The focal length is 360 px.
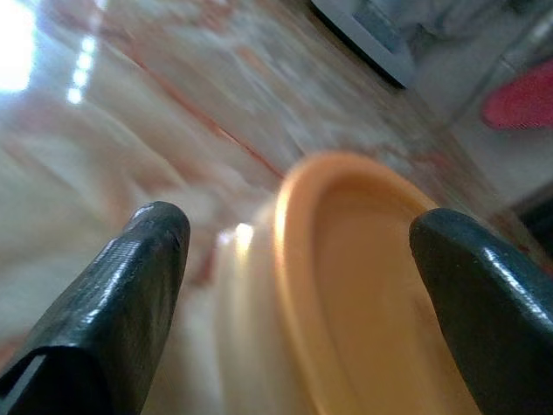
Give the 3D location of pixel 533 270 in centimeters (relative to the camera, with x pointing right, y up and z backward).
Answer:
(4.8, -1.2, -6.6)

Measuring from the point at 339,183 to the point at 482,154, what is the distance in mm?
827

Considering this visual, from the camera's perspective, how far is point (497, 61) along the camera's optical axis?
30.49 inches

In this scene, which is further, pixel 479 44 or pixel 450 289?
pixel 479 44

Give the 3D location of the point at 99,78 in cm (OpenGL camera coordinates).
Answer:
(-8.1, 5.9, -16.0)

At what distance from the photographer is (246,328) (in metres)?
0.092

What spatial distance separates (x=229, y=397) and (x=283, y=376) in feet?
0.058

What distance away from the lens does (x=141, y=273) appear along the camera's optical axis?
0.218 feet

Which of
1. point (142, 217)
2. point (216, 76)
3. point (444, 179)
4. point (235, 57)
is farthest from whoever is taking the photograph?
point (444, 179)

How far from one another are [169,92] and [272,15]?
0.912 feet

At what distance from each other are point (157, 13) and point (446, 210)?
0.232 metres

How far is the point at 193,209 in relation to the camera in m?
0.146

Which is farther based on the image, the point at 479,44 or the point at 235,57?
the point at 479,44

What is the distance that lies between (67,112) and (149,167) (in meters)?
0.036

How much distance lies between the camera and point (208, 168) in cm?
16.9

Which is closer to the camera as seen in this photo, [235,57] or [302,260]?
[302,260]

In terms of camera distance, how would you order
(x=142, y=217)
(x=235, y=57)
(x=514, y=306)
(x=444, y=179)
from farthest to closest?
1. (x=444, y=179)
2. (x=235, y=57)
3. (x=142, y=217)
4. (x=514, y=306)

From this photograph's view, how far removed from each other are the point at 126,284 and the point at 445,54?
0.992 m

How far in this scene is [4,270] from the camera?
91 millimetres

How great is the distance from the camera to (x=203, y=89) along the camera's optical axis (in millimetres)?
213

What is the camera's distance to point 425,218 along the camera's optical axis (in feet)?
0.304

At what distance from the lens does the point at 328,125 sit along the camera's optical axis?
307 millimetres

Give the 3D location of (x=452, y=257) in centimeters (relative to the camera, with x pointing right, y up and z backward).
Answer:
(4.0, -1.1, -8.0)
